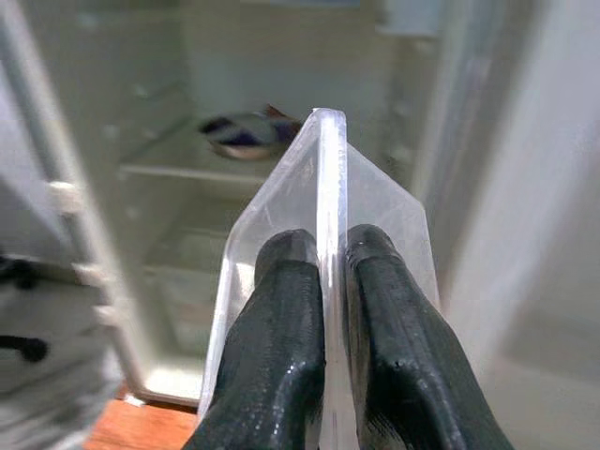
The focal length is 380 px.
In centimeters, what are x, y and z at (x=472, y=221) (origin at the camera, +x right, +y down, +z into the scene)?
(14.5, 0.2, 30.8)

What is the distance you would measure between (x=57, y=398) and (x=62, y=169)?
74.8 cm

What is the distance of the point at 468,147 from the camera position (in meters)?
0.32

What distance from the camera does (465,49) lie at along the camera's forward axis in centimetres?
33.6

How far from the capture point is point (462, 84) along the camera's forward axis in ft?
1.10

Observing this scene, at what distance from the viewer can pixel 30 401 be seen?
0.90 metres

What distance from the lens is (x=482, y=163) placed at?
0.30 m

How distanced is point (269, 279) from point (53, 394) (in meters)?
1.11

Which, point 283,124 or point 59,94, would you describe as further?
point 283,124

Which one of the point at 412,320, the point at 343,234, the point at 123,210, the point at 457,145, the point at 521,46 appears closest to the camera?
the point at 412,320

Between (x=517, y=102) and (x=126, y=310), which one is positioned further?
(x=126, y=310)

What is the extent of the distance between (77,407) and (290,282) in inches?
41.95

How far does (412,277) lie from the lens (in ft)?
0.24

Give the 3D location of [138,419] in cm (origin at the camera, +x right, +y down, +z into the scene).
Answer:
(-30.0, 37.9, 70.7)

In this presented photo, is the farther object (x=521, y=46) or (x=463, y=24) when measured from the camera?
(x=463, y=24)

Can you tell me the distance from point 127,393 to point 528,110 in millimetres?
799

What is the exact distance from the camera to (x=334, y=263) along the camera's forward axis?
86mm

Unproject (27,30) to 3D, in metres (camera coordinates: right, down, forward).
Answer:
(-0.258, -0.180, 0.362)

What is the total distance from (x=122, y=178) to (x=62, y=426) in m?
0.69

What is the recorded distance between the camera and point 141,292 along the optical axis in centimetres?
60.4

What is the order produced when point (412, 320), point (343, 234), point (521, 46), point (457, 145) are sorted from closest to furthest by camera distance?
1. point (412, 320)
2. point (343, 234)
3. point (521, 46)
4. point (457, 145)

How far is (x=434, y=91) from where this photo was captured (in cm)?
41.3

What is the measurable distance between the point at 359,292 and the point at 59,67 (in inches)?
18.12
